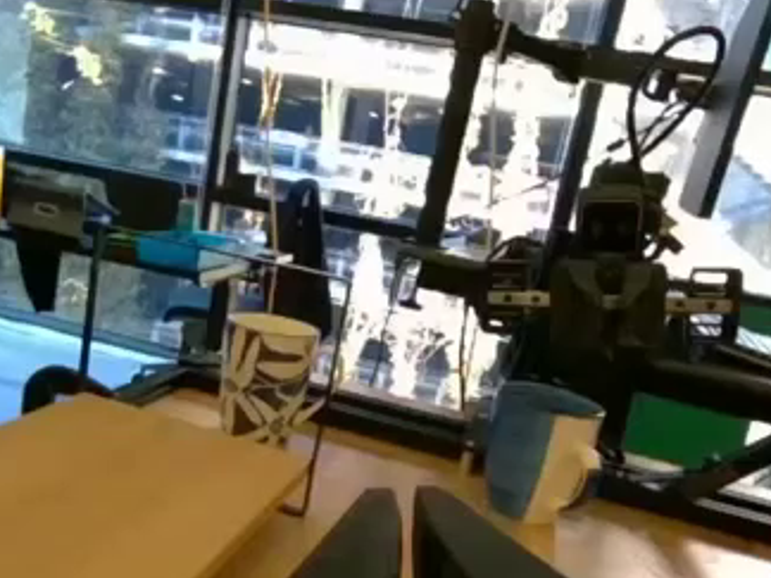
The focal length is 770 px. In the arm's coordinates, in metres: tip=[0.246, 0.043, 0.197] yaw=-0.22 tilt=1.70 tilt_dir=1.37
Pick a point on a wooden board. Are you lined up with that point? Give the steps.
Wooden board: pixel (65, 524)
Where the gripper would land, going straight down: below the picture
Offset right in the picture ≈ -0.125 m
Offset up in the picture ≈ 0.290 m
Picture right, in the arm's axes = (cos(yaw), sin(yaw)) = (cos(-0.22), sin(-0.22)) = (0.976, -0.218)
Picture up, in the arm's axes = (-sin(yaw), cos(yaw)) = (0.218, 0.976)
Move = offset right · picture right + offset up · picture up = -0.125 · (0.976, -0.218) + 0.290 · (0.218, 0.976) = (-0.059, 0.310) m
Target = tip + move = (0.246, 0.043) + (-0.059, 0.310) = (0.187, 0.353) m
Length of the move = √((-0.059)² + 0.310²) = 0.316 m
Lined up (within 0.02 m)? 0.316 ≥ 0.02, so no
